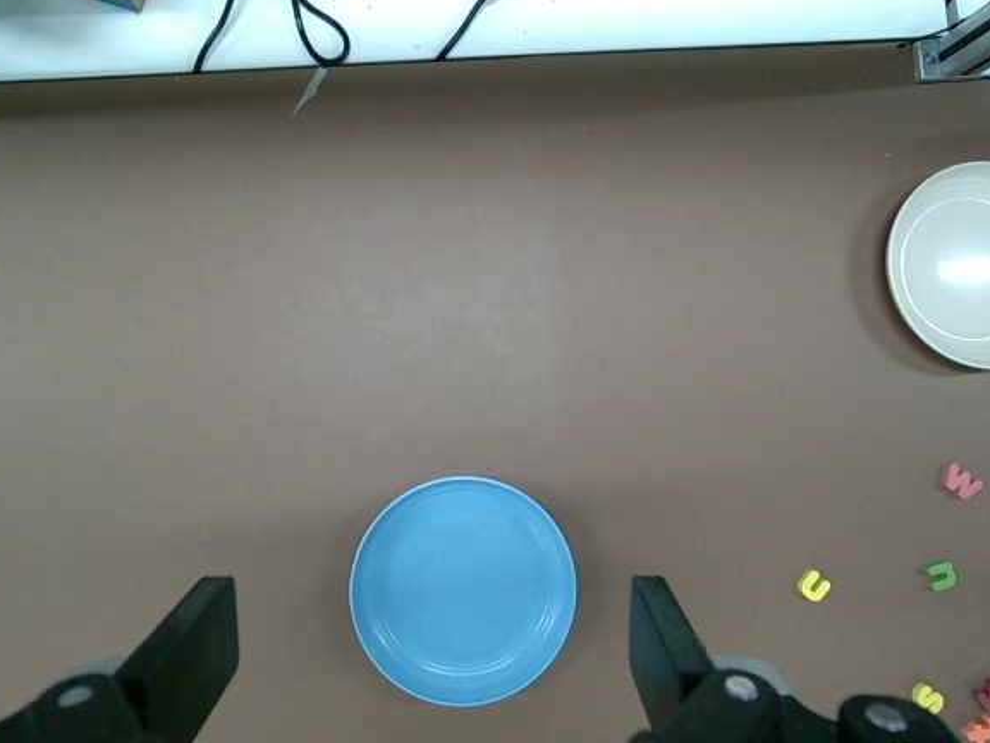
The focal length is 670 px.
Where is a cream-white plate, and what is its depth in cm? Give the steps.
Location: (961, 260)
Endpoints: (953, 165), (953, 362)
Apparent size = 362 - 165 = 197 px
True size: about 19.0 cm
Depth = focal length * true size / apparent size = 670 * 19.0 / 197 = 64.6 cm
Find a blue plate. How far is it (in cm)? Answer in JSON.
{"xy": [463, 590], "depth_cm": 59.9}
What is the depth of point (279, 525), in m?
0.60
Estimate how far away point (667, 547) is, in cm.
61.2
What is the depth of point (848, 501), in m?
0.62
